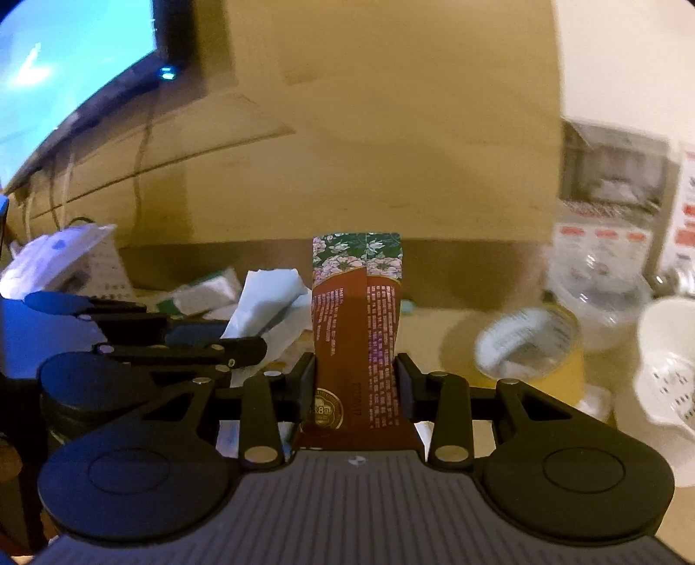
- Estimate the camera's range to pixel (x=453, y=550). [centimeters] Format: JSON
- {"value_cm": 3.3}
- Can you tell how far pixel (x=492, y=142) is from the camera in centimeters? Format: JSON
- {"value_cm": 24.4}
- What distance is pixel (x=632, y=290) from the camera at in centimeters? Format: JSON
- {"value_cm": 28.9}
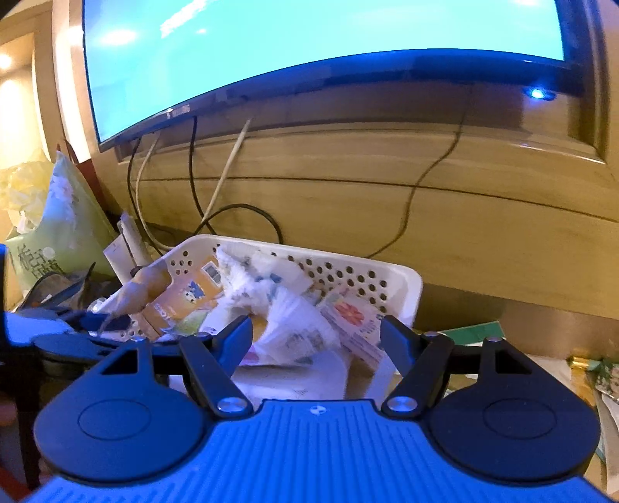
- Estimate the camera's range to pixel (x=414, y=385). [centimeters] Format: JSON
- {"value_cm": 6.3}
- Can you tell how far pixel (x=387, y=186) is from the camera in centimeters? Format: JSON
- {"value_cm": 30.1}
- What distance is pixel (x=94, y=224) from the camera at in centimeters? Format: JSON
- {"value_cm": 61.4}
